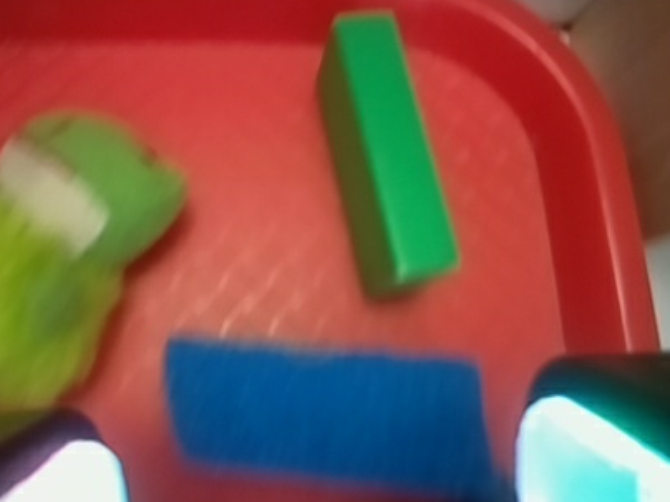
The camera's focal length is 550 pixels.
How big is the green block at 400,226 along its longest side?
6.3 cm

